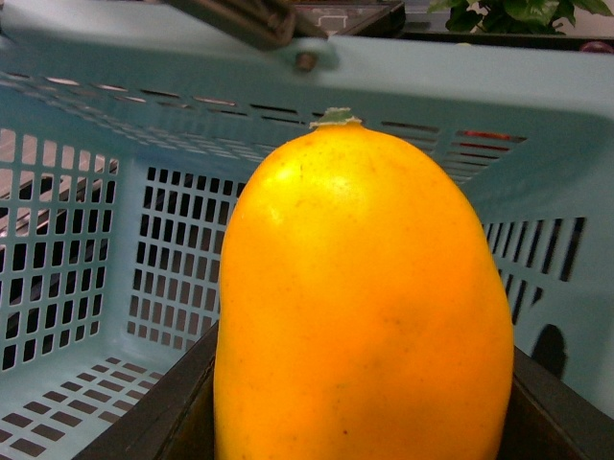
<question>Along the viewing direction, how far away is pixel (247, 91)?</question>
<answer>Around 162 mm.</answer>
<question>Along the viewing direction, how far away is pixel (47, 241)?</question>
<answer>Around 307 mm.</answer>
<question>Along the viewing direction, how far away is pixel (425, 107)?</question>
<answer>Around 138 mm.</answer>
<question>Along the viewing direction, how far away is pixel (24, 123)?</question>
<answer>Around 256 mm.</answer>
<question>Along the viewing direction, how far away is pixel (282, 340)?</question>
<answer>Around 63 mm.</answer>
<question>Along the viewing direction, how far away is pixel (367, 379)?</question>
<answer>Around 62 mm.</answer>
